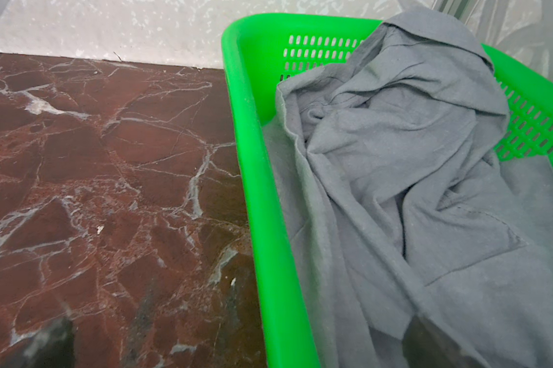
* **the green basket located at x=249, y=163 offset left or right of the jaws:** right: 0.009 meters
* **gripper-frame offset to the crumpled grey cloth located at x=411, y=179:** right: 0.136 meters / down: 0.046 meters / forward: 0.147 meters
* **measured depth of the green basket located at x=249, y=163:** 0.161 meters
